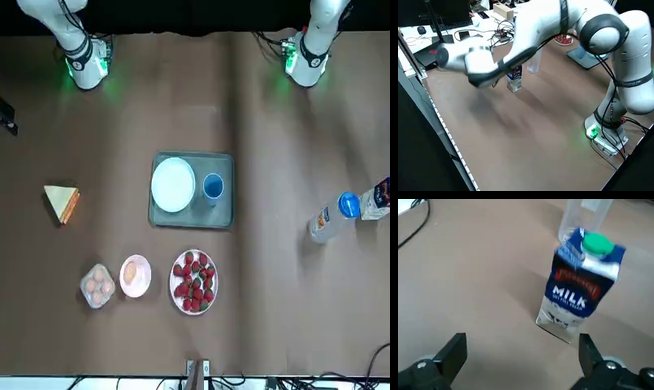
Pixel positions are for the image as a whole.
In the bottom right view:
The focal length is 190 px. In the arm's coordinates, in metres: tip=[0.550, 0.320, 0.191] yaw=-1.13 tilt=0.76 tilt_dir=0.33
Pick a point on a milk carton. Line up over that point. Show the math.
Milk carton: pixel (573, 289)
Spot straight below the gripper: (519, 373)
Error right in the image ≈ 0.058 m
Error up in the image ≈ 0.070 m
Image right, in the arm's axes = (cos(yaw), sin(yaw)) = (cos(-1.13), sin(-1.13)) = (0.427, -0.904)
Image up, in the arm's axes = (-sin(yaw), cos(yaw)) = (0.904, 0.427)
Move = error right · image right + error up · image up = 0.058 · (0.427, -0.904) + 0.070 · (0.904, 0.427) = (0.088, -0.023) m
Target = tip + move = (0.550, 0.320) + (0.088, -0.023) = (0.638, 0.297) m
Length of the move = √(0.088² + (-0.023)²) = 0.091 m
Already lined up (within 0.02 m)? 0.091 ≥ 0.02, so no
